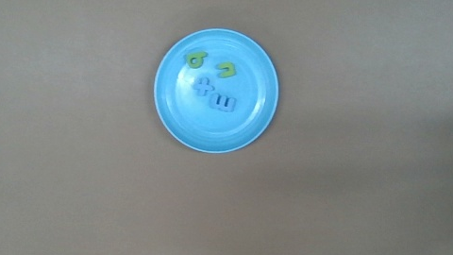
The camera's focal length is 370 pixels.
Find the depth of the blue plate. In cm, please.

The camera is separated from the blue plate by 58.9 centimeters.

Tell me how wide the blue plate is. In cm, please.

The estimated width of the blue plate is 20.1 centimeters.

